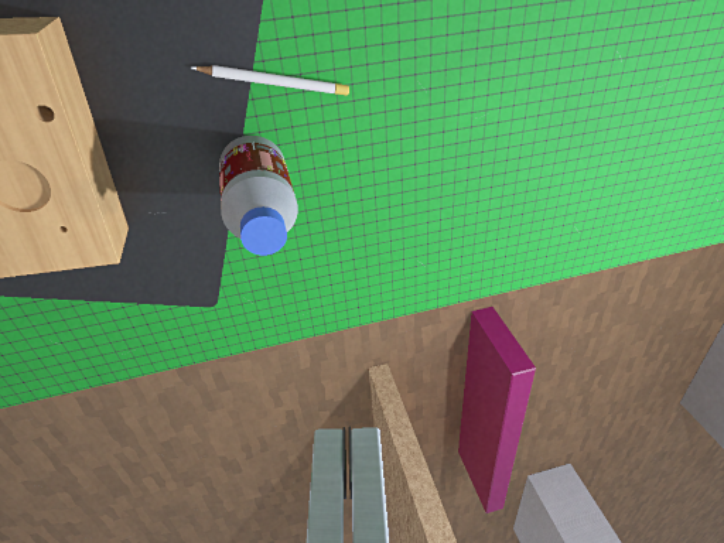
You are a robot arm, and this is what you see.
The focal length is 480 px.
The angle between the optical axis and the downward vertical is 40°.
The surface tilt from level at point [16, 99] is 0°.
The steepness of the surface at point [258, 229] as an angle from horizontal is 0°.
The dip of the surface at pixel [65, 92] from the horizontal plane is 89°.
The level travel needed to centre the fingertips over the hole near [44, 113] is 139mm.
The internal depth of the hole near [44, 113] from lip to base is 21mm.
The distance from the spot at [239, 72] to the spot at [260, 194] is 99mm.
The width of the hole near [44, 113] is 11mm.
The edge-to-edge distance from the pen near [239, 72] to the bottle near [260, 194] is 42mm.
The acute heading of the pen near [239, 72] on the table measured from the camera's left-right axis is 12°.
